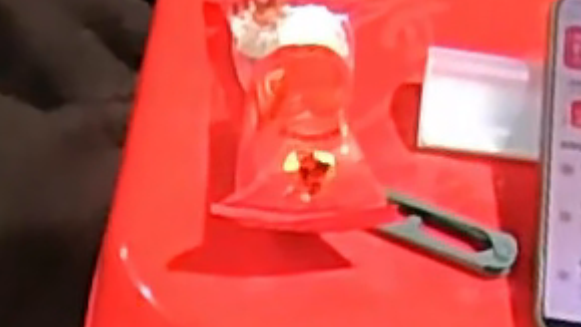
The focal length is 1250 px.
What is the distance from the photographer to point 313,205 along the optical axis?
18.37 inches

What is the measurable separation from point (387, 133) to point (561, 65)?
0.252ft

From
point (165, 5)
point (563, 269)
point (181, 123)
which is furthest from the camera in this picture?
point (165, 5)

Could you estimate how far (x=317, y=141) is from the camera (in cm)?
47.2

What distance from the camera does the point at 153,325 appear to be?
48.1cm

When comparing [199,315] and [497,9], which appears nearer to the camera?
[199,315]

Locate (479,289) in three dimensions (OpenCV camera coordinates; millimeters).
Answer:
(72, 48, 482)

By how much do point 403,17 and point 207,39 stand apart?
0.10 meters

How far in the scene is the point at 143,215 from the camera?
49.3cm

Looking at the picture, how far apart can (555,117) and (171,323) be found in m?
0.17

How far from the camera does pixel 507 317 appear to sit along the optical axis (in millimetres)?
476

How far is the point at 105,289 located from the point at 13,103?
397 mm

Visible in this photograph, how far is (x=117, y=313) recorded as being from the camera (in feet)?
1.61

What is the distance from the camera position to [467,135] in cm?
53.0

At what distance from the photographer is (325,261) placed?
486 mm

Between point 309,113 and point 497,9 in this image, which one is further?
point 497,9

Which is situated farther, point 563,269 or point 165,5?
point 165,5

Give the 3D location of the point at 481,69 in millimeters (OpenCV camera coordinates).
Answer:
(80, -40, 533)

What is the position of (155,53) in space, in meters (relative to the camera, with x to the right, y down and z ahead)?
(-0.061, -0.050, 0.563)

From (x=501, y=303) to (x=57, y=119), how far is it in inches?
18.31

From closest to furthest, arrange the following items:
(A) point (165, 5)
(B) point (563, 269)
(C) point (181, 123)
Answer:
(B) point (563, 269) < (C) point (181, 123) < (A) point (165, 5)

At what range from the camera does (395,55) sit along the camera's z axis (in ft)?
1.87

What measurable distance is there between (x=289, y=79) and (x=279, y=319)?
0.306 feet
